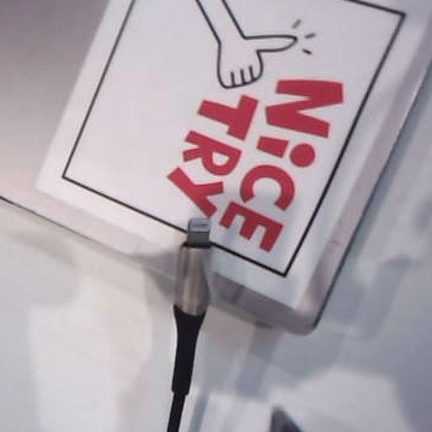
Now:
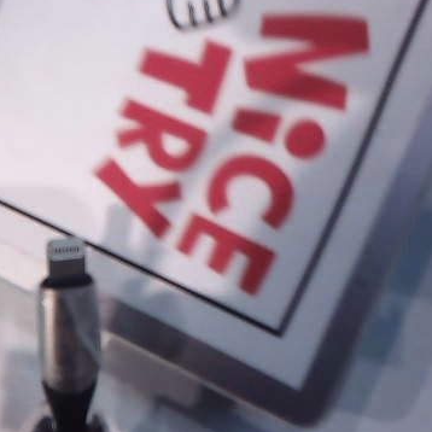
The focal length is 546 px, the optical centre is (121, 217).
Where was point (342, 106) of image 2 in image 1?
[326, 135]
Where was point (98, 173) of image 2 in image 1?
[170, 177]
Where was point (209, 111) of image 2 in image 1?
[242, 138]
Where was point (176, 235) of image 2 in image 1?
[220, 215]
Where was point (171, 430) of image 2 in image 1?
[215, 353]
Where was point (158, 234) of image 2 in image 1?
[208, 215]
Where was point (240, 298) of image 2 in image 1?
[260, 253]
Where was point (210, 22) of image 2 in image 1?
[244, 83]
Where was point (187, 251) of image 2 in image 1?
[227, 225]
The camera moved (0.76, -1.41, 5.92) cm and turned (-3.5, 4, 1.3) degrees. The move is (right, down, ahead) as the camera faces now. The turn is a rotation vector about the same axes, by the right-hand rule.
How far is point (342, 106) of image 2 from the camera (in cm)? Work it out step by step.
Match in image 1: (326, 135)
Lens distortion: small
Without the rotation = (326, 135) rotated by (3.5, -4, -1.3) degrees = (283, 99)
Shift in x = 283 − 342 = -59 px
Pixels from centre = 283 − 121 = 162 px
Depth = (focal length × move right − pixels from centre × move ahead) ÷ shift = (546 × 0.76 − 162 × 5.92) ÷ (-59) = (414.96 − 959.04) ÷ (-59) = -544.08 ÷ (-59) = 9.2 cm
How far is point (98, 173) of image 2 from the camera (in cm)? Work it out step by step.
Match in image 1: (170, 177)
Lens distortion: small
Without the rotation = (170, 177) rotated by (3.5, -4, -1.3) degrees = (131, 143)
Shift in x = 131 − 98 = 33 px
Pixels from centre = 131 − 121 = 10 px
Depth = (focal length × move right − pixels from centre × move ahead) ÷ shift = (546 × 0.76 − 10 × 5.92) ÷ 33 = (414.96 − 59.2) ÷ 33 = 355.76 ÷ 33 = 10.8 cm
